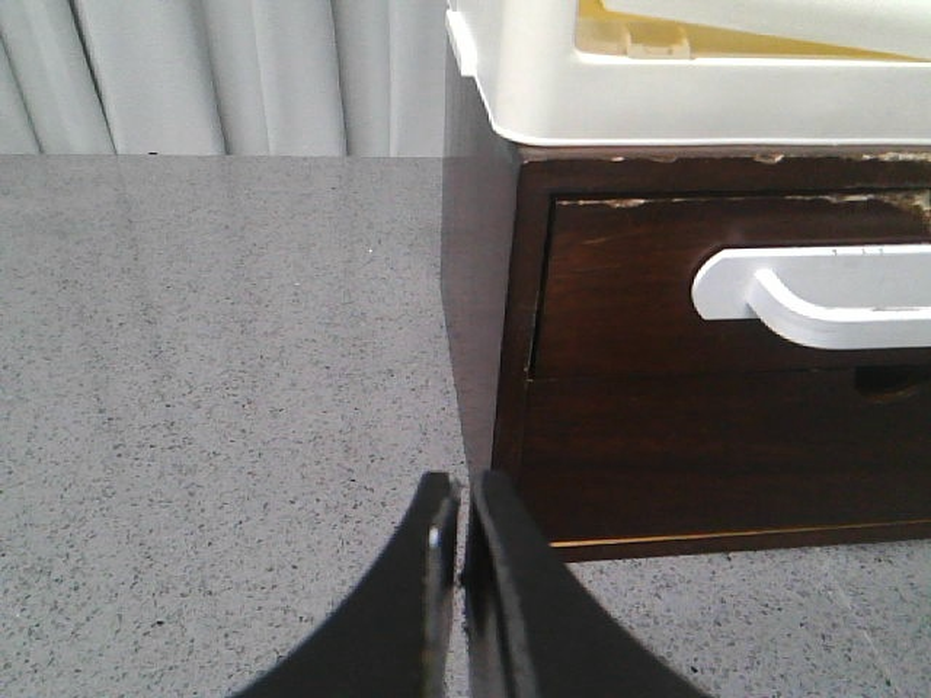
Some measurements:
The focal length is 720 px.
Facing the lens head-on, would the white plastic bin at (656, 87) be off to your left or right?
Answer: left
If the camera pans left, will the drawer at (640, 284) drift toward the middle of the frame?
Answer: no
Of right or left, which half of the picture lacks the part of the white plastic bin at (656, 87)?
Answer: left
